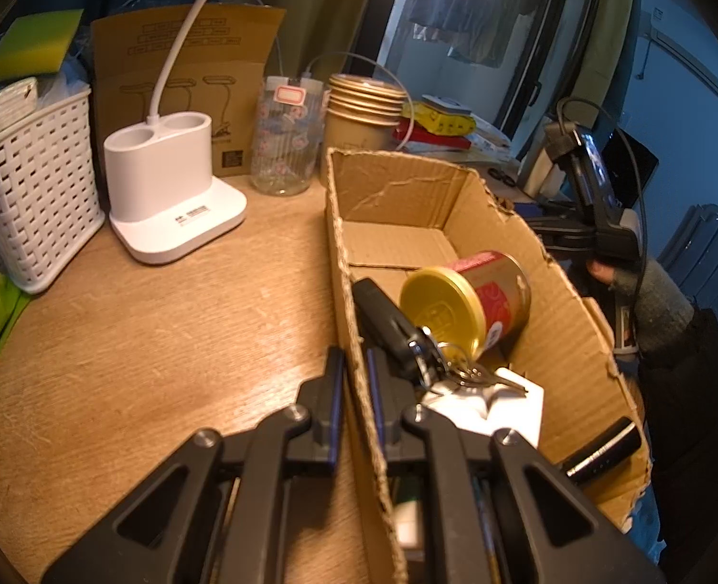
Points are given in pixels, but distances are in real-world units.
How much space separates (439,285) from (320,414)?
8.3 cm

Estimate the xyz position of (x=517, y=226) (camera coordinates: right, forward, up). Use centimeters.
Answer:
(10.9, 17.7, 4.4)

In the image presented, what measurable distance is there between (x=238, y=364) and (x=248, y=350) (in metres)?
0.010

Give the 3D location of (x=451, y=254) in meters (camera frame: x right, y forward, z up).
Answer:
(0.079, 0.240, 0.032)

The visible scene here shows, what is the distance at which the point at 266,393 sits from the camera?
0.438 ft

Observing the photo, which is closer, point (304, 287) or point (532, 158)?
point (304, 287)

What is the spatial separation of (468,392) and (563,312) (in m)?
0.079

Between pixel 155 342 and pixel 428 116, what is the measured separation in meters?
0.477

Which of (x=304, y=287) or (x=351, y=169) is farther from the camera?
(x=351, y=169)

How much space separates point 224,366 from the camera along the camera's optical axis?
136 millimetres

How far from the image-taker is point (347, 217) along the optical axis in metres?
0.240

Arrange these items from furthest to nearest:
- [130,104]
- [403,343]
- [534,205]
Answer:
[534,205], [130,104], [403,343]

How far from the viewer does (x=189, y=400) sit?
118 mm

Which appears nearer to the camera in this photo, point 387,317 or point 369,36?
point 387,317

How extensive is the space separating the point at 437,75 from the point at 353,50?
2.180 meters

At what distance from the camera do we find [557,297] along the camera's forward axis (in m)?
0.144

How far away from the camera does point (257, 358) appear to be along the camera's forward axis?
0.145m

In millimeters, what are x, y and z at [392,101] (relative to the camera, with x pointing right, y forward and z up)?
(30, 214, 164)

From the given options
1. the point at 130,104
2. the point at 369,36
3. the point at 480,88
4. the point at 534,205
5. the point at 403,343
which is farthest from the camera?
the point at 480,88

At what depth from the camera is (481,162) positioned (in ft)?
1.586

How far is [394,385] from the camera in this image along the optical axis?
3.69 inches

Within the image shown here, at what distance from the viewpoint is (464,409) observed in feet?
0.359

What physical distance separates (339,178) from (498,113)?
118.7 cm
